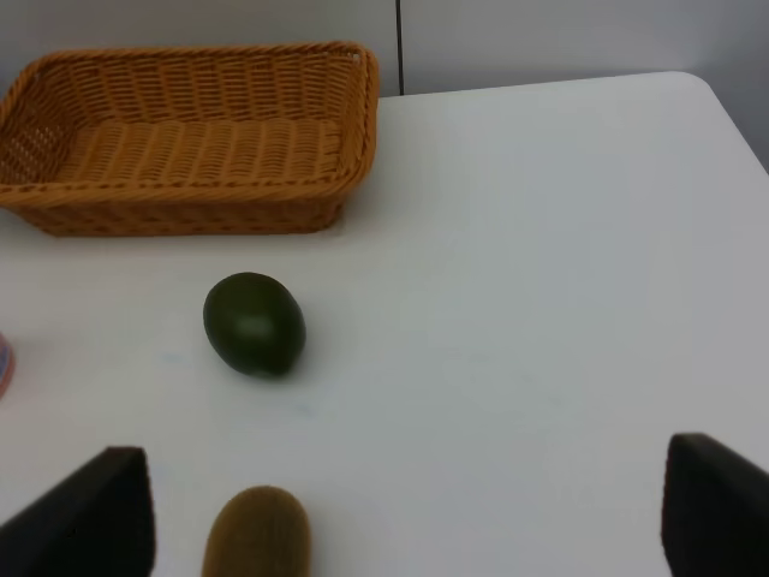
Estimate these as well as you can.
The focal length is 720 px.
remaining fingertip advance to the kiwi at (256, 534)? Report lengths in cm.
The kiwi at (256, 534): 18.0cm.
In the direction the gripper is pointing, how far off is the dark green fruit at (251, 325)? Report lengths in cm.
Something like 29.1cm.
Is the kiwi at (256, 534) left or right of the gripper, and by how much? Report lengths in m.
0.064m left or so.
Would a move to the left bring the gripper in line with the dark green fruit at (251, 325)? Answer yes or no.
yes
